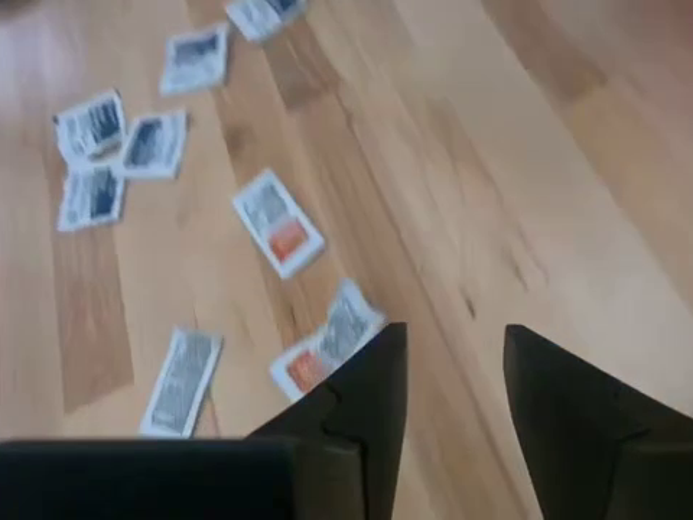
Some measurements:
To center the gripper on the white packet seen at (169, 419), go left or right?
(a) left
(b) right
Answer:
(a) left
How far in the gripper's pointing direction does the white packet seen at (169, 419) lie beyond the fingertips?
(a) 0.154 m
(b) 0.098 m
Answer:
(b) 0.098 m
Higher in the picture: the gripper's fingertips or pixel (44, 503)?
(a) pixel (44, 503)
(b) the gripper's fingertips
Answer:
(b) the gripper's fingertips
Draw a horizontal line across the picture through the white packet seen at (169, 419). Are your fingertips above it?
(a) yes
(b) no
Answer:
(a) yes
